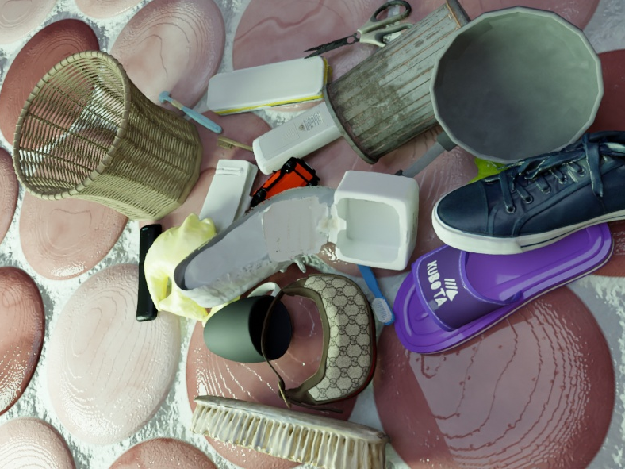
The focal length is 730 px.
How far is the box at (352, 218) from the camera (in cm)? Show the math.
Edges: (264, 213), (417, 223)
Real size across the view ≈ 18.7 cm
Size in the image = √((417 - 264)² + (223 - 213)²) = 153 px
Distance from the camera = focal length × real size / size in the image = 730 × 18.7 / 153 = 89.2 cm
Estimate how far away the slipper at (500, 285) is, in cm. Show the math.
Edges: (395, 330), (606, 224)
Real size across the view ≈ 26.4 cm
Size in the image = √((606 - 395)² + (330 - 224)²) = 236 px
Distance from the camera = focal length × real size / size in the image = 730 × 26.4 / 236 = 81.7 cm
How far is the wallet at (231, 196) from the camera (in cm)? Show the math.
Edges: (243, 160), (217, 232)
Real size across the view ≈ 11.4 cm
Size in the image = √((243 - 217)² + (232 - 160)²) = 77 px
Distance from the camera = focal length × real size / size in the image = 730 × 11.4 / 77 = 108.1 cm
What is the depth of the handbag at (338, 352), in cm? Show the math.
Edges: (323, 272), (324, 411)
Real size across the view ≈ 16.9 cm
Size in the image = √((324 - 323)² + (411 - 272)²) = 139 px
Distance from the camera = focal length × real size / size in the image = 730 × 16.9 / 139 = 88.8 cm
